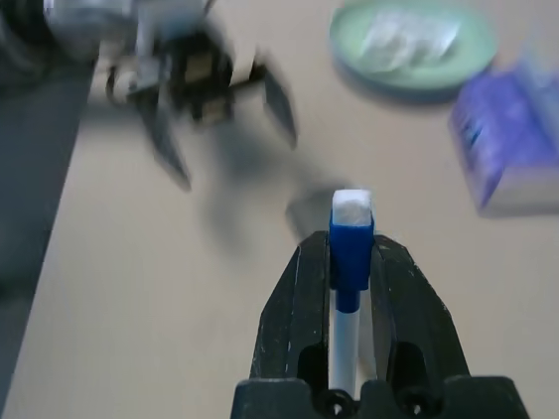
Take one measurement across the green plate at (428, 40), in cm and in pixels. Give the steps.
Real size ≈ 19.1 cm
Edge pixels: (331, 40), (496, 40)
Size in the image = 496 - 331 = 165 px
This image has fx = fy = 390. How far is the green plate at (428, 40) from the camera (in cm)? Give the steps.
Depth = focal length × real size / size in the image = 390 × 19.1 / 165 = 45.1 cm
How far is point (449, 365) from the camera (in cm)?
7.3
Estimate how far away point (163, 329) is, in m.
0.288
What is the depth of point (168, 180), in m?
0.368
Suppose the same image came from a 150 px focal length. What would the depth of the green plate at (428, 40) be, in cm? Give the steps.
Depth = focal length × real size / size in the image = 150 × 19.1 / 165 = 17.4 cm
